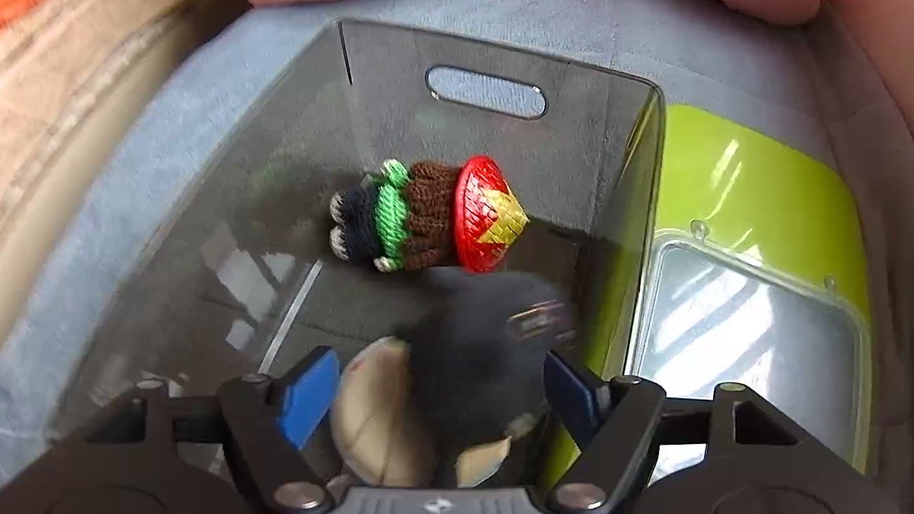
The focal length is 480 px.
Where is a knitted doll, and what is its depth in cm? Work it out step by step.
Location: (428, 214)
Edge pixels: (428, 160), (428, 266)
Size in the image = 266 - 160 = 106 px
True size ~ 6.9 cm
Distance = focal length * true size / size in the image = 480 * 6.9 / 106 = 31.2 cm
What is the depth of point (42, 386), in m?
0.28
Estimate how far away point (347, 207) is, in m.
0.34
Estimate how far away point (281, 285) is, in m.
0.31
